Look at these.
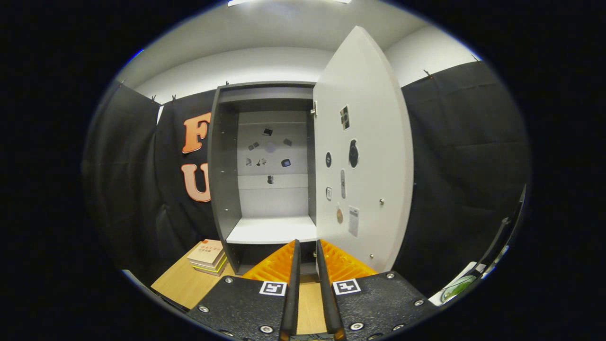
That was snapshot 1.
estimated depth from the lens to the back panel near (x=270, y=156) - 71cm.
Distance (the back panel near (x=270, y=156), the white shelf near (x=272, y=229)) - 38cm.
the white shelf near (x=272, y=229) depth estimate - 55cm.
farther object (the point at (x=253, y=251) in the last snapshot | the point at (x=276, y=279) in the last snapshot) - The point at (x=253, y=251) in the last snapshot.
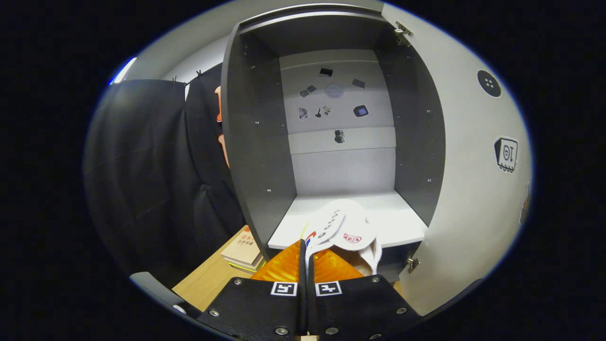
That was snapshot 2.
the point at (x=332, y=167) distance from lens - 48cm.
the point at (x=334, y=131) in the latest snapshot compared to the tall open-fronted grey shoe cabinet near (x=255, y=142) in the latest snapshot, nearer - The tall open-fronted grey shoe cabinet near (x=255, y=142) in the latest snapshot.
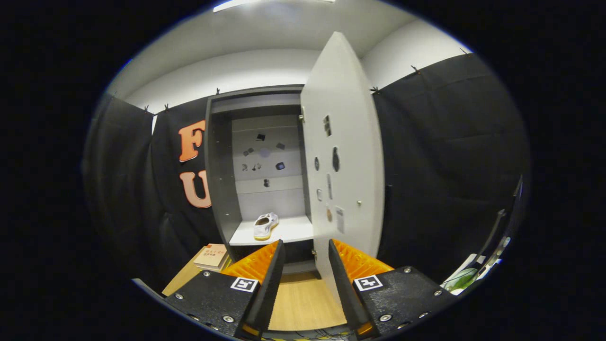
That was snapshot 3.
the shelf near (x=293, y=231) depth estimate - 57cm.
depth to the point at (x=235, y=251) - 50cm.
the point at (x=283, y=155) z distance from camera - 75cm.
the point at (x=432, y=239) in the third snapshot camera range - 66cm.
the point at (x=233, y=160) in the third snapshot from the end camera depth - 62cm.
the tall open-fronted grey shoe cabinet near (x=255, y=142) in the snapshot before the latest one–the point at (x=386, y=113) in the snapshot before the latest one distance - 39cm.
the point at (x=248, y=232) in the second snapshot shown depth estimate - 59cm.
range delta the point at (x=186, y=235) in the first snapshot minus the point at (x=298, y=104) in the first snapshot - 24cm.
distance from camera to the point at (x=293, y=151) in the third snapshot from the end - 73cm.
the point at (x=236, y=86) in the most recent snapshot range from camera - 92cm.
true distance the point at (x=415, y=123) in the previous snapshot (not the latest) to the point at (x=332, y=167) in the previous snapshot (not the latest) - 29cm.
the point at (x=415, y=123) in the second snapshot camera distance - 27cm.
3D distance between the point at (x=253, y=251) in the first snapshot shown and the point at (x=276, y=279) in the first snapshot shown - 68cm.
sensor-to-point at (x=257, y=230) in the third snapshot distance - 51cm.
